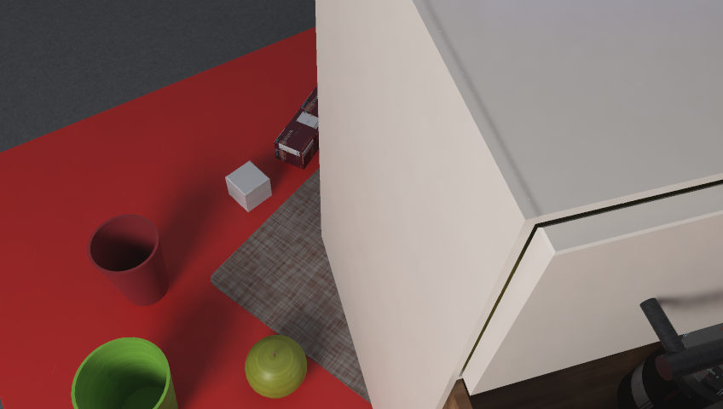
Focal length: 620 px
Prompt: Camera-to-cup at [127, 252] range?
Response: approx. 28.1 inches

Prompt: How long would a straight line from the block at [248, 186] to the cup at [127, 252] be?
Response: approx. 6.4 inches

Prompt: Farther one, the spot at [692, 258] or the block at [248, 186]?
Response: the block at [248, 186]

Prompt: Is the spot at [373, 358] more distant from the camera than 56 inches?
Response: no

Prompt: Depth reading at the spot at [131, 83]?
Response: approx. 81.1 inches

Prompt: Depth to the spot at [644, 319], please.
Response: approx. 12.4 inches

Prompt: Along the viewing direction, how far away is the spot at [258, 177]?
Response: approx. 30.8 inches

